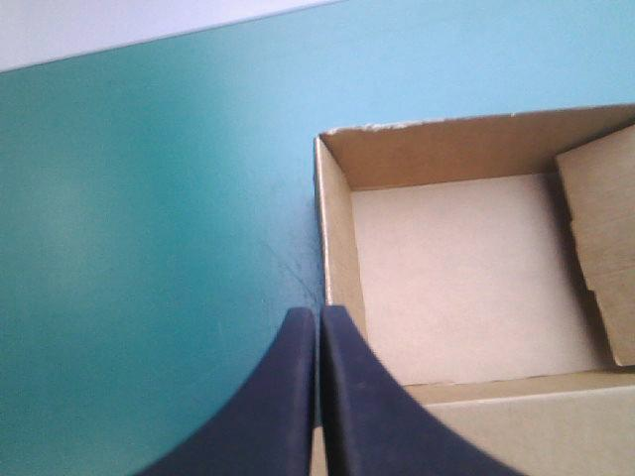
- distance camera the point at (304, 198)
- 46.6cm
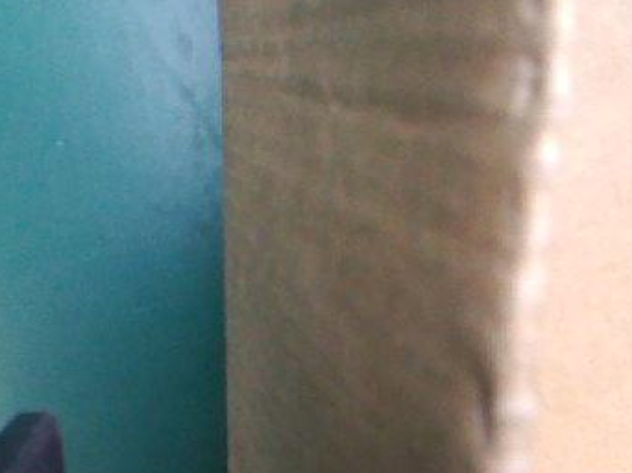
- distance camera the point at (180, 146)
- 24.2cm
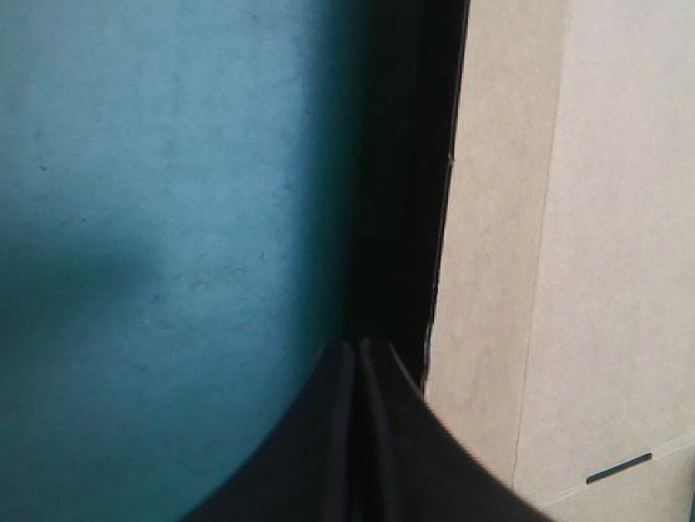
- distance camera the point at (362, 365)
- 10.5cm
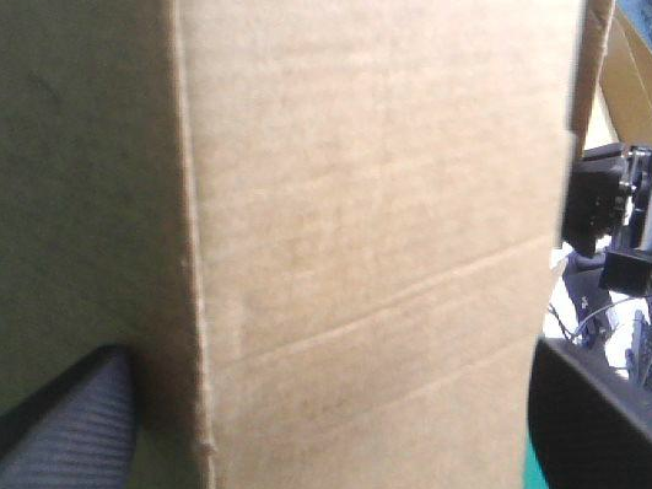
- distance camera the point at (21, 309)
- 15.2cm
